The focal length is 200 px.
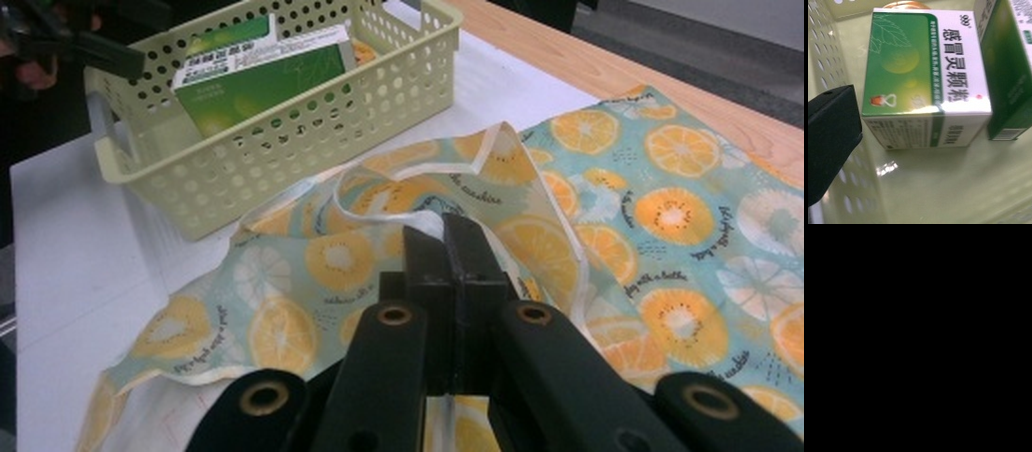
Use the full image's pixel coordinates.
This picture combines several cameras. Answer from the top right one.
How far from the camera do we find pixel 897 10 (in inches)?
5.87

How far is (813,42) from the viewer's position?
14.9 centimetres

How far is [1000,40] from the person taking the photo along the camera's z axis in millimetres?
142

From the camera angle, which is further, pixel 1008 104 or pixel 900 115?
pixel 1008 104

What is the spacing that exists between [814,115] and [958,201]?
13.7cm

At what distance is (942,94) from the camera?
119mm

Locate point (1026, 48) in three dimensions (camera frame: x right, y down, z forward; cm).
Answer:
(6.4, -3.8, 11.4)

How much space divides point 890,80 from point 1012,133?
0.360 ft

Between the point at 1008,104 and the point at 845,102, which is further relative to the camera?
the point at 1008,104

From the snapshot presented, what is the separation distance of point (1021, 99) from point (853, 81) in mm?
165

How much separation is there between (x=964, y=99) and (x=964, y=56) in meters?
0.032

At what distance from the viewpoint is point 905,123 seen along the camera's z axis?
12.5 cm

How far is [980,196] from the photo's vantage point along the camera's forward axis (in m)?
0.164

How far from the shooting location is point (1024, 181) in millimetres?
166

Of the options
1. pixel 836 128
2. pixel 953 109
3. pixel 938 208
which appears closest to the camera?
pixel 836 128

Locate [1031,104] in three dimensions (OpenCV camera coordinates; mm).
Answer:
(69, -5, 117)

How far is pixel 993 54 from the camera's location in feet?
0.516

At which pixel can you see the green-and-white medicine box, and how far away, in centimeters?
(926,78), 12.4 centimeters
